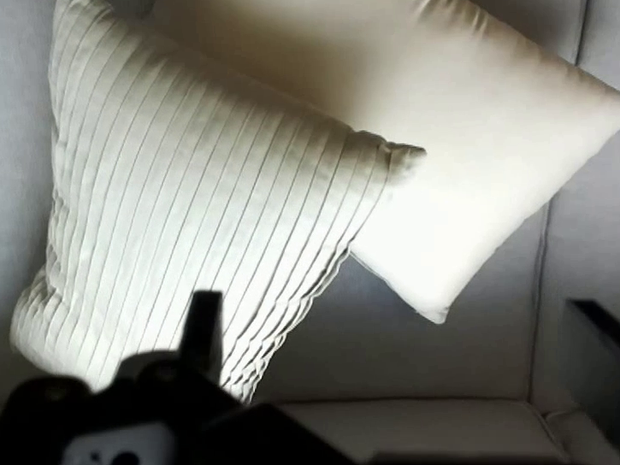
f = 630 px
Estimate depth: the spot at 298,309. Use mm. A rough figure will do. Answer in a sentence.
The depth is 510mm.
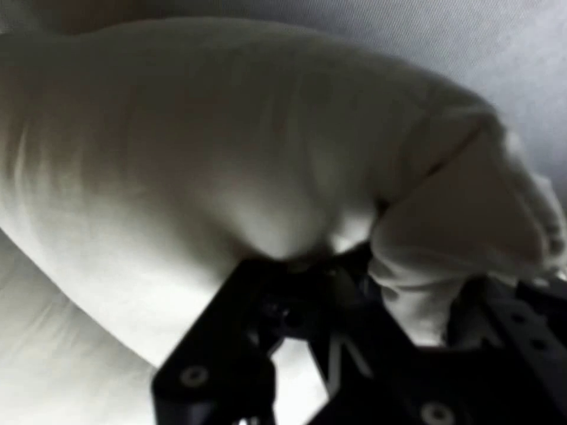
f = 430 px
Estimate depth: the spot at 425,281. Use mm. A rough figure will do. Answer in a sentence.
The depth is 115mm.
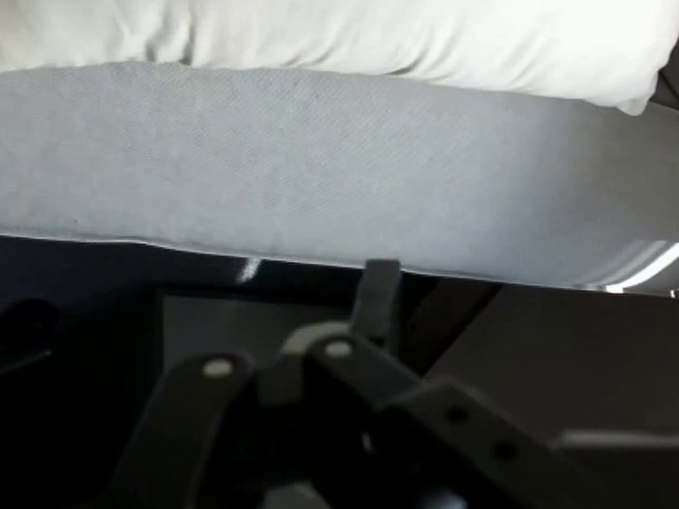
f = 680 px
Estimate depth: the spot at 188,328. Use mm. A rough figure will do. Answer in a sentence.
The depth is 1423mm.
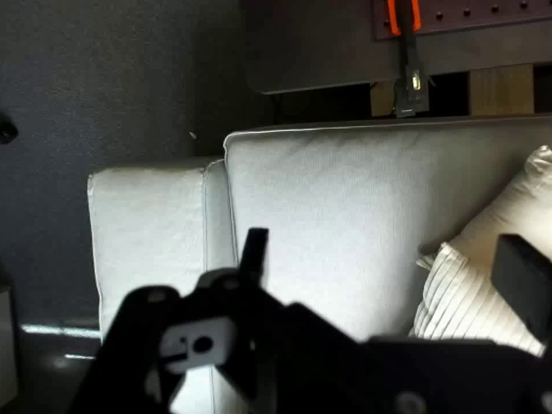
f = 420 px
Estimate depth: the spot at 397,141. Use mm. A rough figure will do. Answer in a sentence.
The depth is 755mm.
